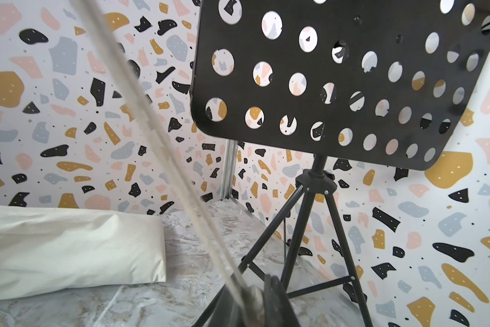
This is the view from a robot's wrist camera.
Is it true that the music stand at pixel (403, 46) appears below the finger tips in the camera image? No.
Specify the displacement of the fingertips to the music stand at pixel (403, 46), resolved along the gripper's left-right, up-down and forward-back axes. Should be 17.9 centimeters to the right, 10.4 centimeters up and 22.4 centimeters forward.
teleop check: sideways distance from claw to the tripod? It comes to 9.0 centimeters to the right.
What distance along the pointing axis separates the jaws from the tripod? Around 21.4 centimeters to go.
